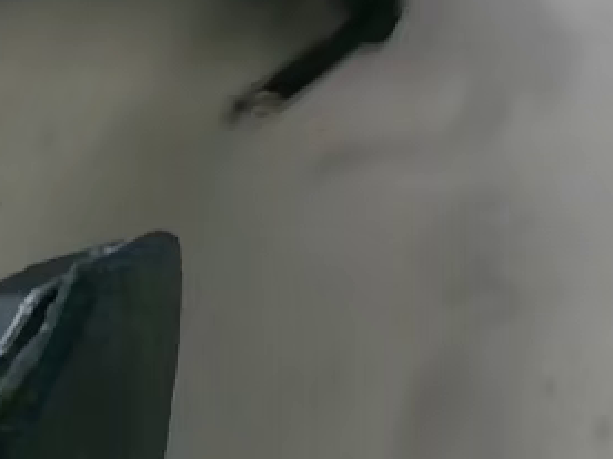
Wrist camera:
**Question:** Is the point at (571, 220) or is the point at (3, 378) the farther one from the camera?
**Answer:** The point at (571, 220).

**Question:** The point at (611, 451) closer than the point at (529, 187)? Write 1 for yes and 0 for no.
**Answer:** 1

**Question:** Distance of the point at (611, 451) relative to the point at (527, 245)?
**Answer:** About 4.2 centimetres.

